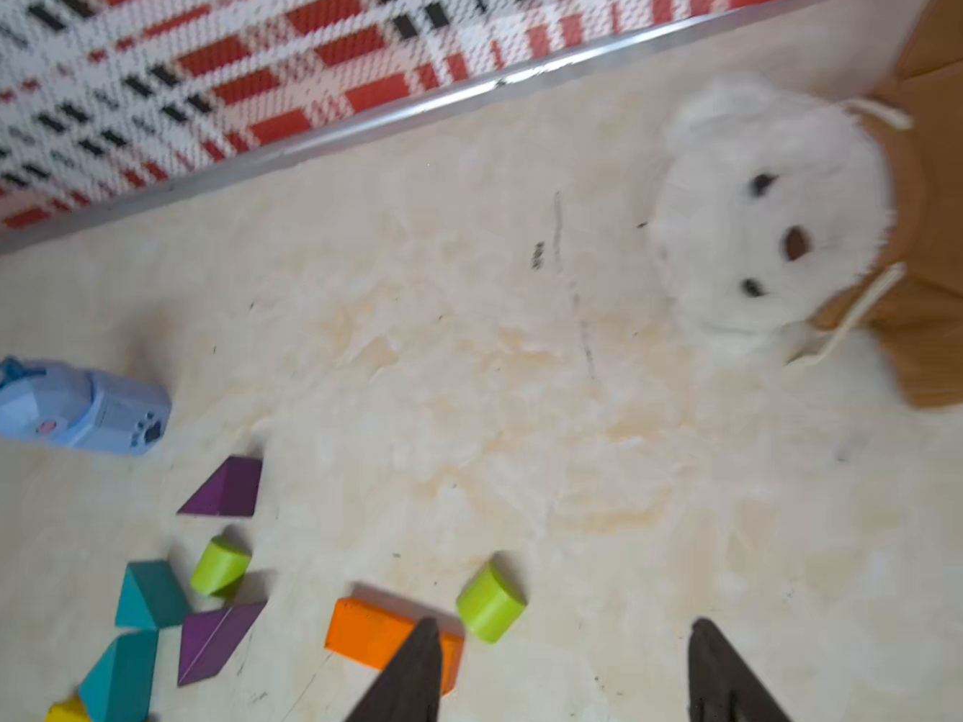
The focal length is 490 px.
Width of the lime-green block located at (490, 604) greater than 3 in?

No.

Which is more close to camera, the lime-green block located at (490, 604) or the plush bear located at (951, 205)? Tell me briefly.

I'd say the plush bear.

